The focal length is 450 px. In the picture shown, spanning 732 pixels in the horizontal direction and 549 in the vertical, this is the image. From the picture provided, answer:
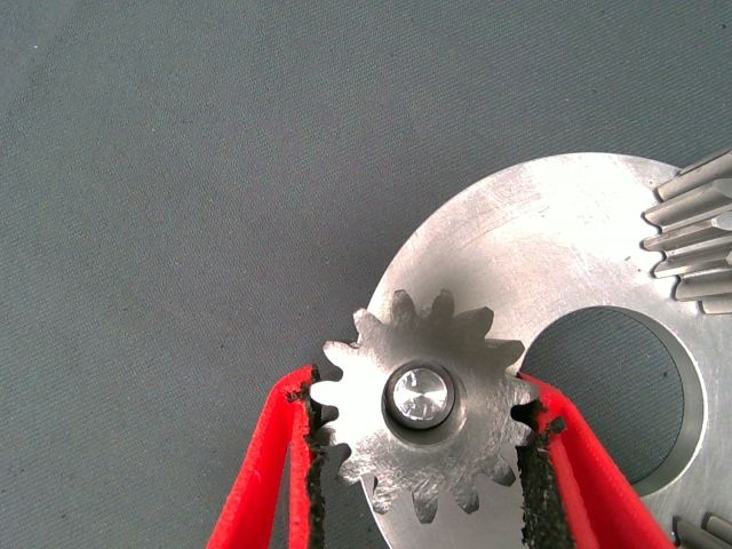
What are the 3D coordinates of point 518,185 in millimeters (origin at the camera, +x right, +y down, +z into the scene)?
(37, -24, 115)

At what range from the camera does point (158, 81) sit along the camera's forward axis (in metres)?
0.12

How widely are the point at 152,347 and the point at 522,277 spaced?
9.8 centimetres

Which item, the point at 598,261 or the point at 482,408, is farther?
the point at 598,261

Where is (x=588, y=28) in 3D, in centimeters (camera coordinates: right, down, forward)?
(6.4, -7.4, 13.0)

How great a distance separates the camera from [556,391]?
0.08 m

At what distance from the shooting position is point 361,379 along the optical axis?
8.1cm

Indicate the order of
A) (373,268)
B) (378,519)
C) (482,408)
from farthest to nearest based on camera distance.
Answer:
(373,268), (378,519), (482,408)

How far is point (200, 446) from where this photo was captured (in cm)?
11.4

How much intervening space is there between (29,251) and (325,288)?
0.08 meters

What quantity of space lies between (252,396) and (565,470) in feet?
0.25

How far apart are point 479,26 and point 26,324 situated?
0.495 feet

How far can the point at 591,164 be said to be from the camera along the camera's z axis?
0.373 ft

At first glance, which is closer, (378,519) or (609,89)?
(378,519)

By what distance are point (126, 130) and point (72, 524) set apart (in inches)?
4.11

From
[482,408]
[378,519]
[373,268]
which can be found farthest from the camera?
[373,268]

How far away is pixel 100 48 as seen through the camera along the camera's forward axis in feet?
0.41

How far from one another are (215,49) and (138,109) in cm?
2.8

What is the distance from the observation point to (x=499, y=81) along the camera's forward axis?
128 mm

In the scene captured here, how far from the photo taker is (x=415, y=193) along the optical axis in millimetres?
124

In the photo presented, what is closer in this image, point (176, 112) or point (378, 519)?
point (378, 519)

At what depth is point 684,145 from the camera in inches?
5.01

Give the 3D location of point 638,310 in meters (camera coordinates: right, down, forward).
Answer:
(0.069, 0.008, 0.114)
